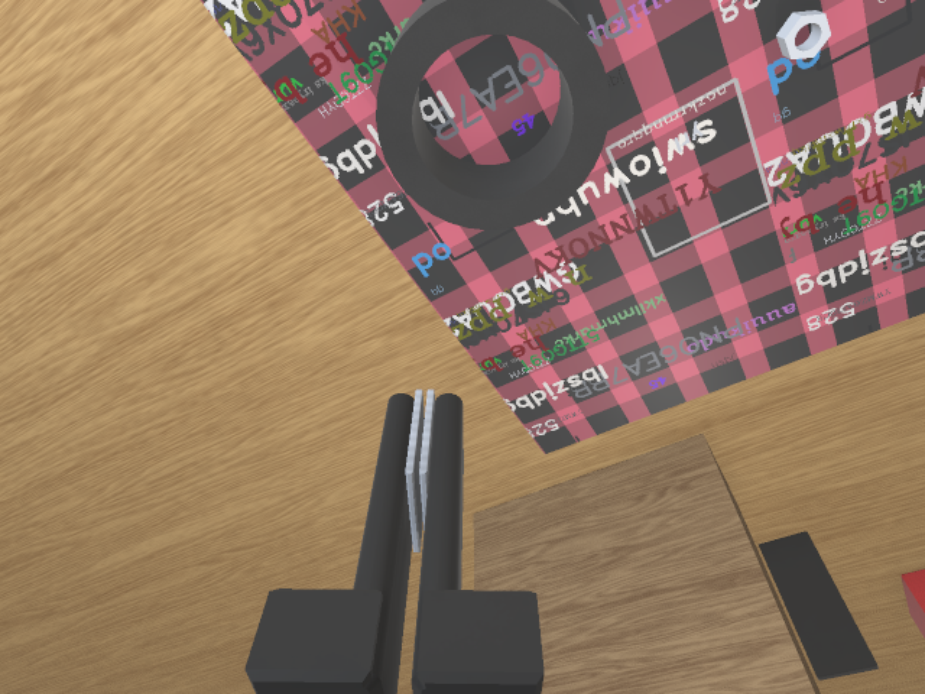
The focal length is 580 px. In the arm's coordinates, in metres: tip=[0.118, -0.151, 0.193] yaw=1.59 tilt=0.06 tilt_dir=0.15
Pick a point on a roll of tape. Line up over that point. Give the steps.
Roll of tape: at (516, 178)
Spot straight below the gripper: (451, 105)
Offset right in the picture: about 0.035 m
Offset up in the picture: about -0.031 m
Picture right, in the arm's axes = (cos(yaw), sin(yaw)) = (cos(1.59), sin(1.59)) = (-0.019, 1.000)
Picture up, in the arm's axes = (-sin(yaw), cos(yaw)) = (-1.000, -0.019)
Move = offset right * picture right + offset up * picture up = 0.035 * (-0.019, 1.000) + (-0.031) * (-1.000, -0.019) = (0.030, 0.036) m
Target = tip + move = (0.118, -0.151) + (0.030, 0.036) = (0.148, -0.115) m
Distance to move = sqrt(0.030^2 + 0.036^2) = 0.047 m
Lined up already (within 0.02 m)? 0.047 >= 0.02, so no
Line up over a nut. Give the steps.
Nut: at (811, 42)
Spot straight below the gripper: (451, 105)
Offset right in the picture: about 0.181 m
Offset up in the picture: about 0.029 m
Picture right, in the arm's axes = (cos(yaw), sin(yaw)) = (cos(1.59), sin(1.59)) = (-0.019, 1.000)
Picture up, in the arm's axes = (-sin(yaw), cos(yaw)) = (-1.000, -0.019)
Move = offset right * picture right + offset up * picture up = 0.181 * (-0.019, 1.000) + 0.029 * (-1.000, -0.019) = (-0.032, 0.180) m
Target = tip + move = (0.118, -0.151) + (-0.032, 0.180) = (0.086, 0.029) m
Distance to move = sqrt((-0.032)^2 + 0.180^2) = 0.183 m
Lined up already (within 0.02 m)? 0.183 >= 0.02, so no
